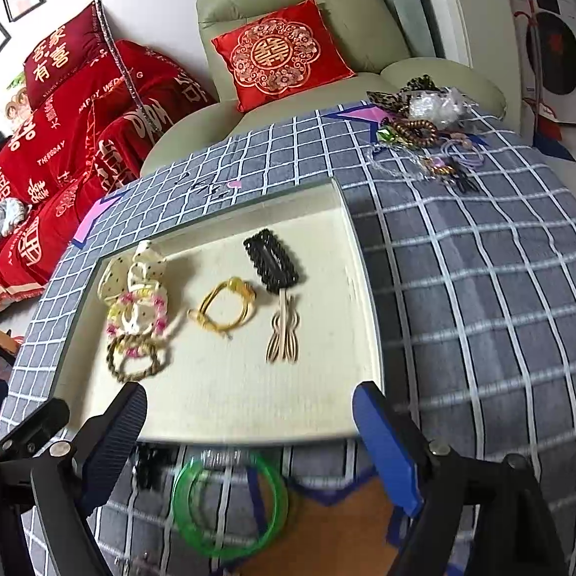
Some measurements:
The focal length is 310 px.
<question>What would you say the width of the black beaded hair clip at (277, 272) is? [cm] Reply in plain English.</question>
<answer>The black beaded hair clip at (277, 272) measures 2.9 centimetres across.</answer>
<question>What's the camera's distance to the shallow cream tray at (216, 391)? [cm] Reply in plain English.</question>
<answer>In this image, the depth of the shallow cream tray at (216, 391) is roughly 21.6 centimetres.</answer>
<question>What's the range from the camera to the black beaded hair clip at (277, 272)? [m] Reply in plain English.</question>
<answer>Looking through the camera, the black beaded hair clip at (277, 272) is about 0.245 metres away.</answer>
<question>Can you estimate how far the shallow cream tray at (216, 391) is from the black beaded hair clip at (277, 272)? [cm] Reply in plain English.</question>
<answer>The straight-line distance between the black beaded hair clip at (277, 272) and the shallow cream tray at (216, 391) is 10.4 centimetres.</answer>
